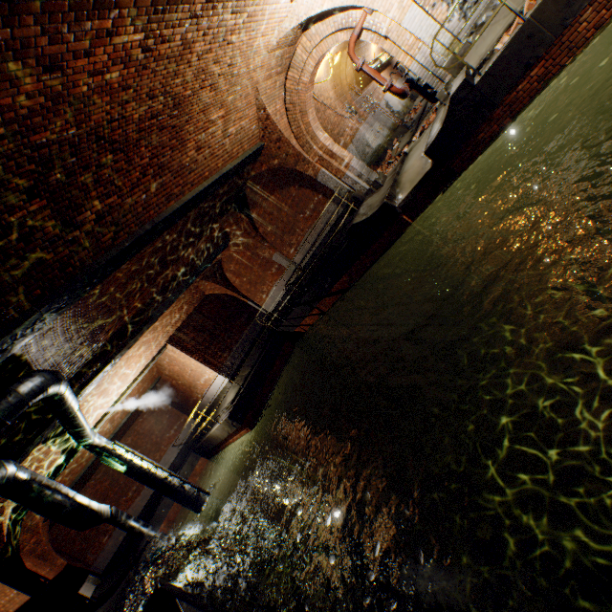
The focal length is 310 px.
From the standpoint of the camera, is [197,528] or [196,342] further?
[197,528]

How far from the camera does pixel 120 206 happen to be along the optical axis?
598 centimetres

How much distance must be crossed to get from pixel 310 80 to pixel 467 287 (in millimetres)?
8606

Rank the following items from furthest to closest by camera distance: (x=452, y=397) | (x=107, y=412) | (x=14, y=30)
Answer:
(x=107, y=412) → (x=452, y=397) → (x=14, y=30)

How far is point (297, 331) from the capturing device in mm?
15578

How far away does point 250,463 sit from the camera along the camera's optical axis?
17.2 meters

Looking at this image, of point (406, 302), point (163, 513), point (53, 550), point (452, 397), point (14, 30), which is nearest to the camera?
point (14, 30)

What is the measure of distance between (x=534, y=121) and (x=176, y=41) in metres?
7.48

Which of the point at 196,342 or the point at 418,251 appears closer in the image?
the point at 418,251

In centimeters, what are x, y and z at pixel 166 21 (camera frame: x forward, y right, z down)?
(442, -201, -411)

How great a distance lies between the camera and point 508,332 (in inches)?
347

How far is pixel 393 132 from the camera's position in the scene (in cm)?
1683

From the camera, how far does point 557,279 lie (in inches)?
315

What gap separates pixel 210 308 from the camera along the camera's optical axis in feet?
57.9

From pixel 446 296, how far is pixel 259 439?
978 cm

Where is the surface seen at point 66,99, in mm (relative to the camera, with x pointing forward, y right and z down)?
(3928, -3075, -2645)

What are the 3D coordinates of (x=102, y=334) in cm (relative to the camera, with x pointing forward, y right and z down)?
(891, -591, 82)

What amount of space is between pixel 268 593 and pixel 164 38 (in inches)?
623

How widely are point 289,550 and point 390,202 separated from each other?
13.9m

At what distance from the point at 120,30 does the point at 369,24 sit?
24.2 feet

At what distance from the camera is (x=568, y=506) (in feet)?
18.2

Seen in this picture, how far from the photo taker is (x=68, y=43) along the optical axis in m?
3.44

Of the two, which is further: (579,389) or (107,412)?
(107,412)
